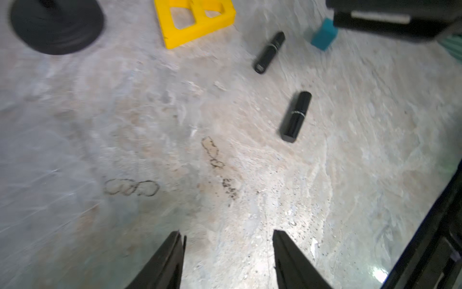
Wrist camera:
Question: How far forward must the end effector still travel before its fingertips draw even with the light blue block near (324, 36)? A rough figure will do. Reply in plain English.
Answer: Along where the gripper points, the separation between its tips and the light blue block near (324, 36) is 27 cm.

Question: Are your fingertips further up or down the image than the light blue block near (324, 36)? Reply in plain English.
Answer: The fingertips are further down in the image.

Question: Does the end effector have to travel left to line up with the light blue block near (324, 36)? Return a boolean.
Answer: false

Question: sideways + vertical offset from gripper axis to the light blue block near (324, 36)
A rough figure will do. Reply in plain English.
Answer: Aligning the claw with the light blue block near (324, 36) in gripper coordinates takes 17 cm right and 12 cm up.

